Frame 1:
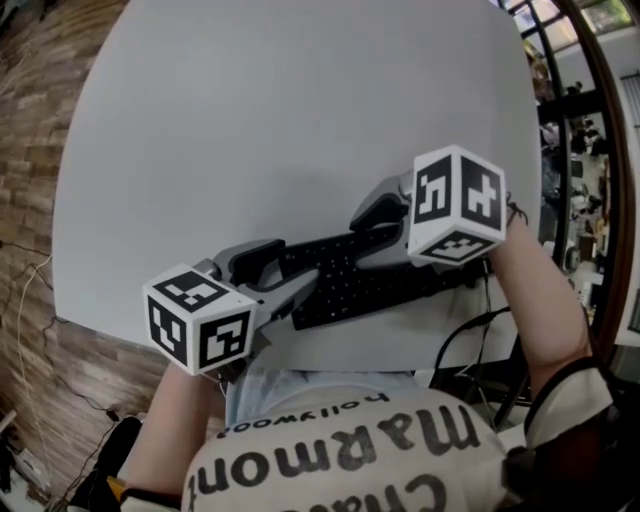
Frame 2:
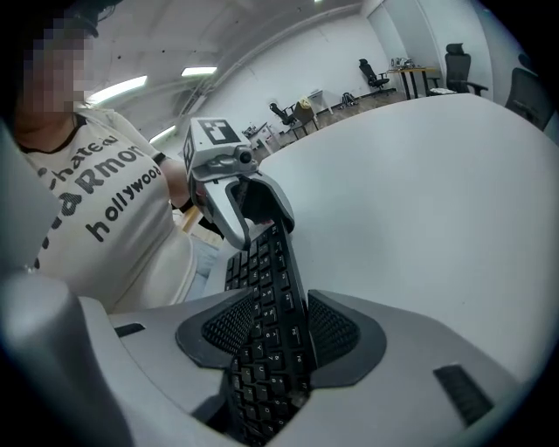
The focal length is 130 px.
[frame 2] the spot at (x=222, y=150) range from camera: 16 cm
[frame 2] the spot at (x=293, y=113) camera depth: 177 cm
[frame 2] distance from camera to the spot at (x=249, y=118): 383 cm
